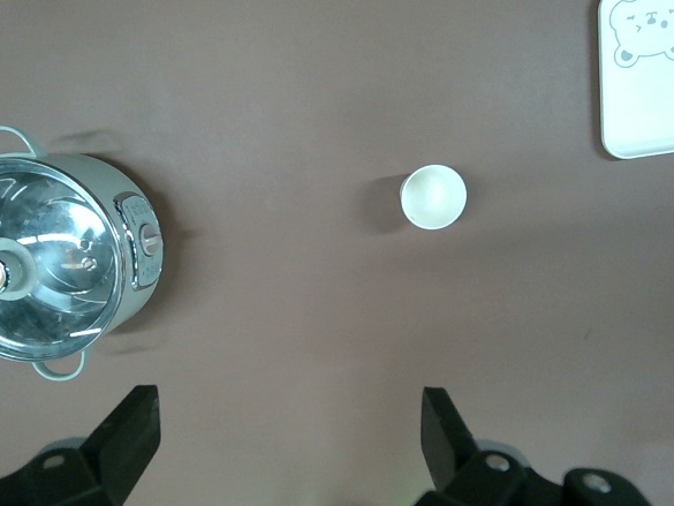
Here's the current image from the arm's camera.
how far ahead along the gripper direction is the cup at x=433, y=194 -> 41.1 centimeters.
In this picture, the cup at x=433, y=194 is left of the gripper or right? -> Right.
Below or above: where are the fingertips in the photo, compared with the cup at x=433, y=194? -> Below.
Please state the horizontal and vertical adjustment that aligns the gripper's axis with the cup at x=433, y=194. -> 15.6 centimeters to the right, 8.8 centimeters up.
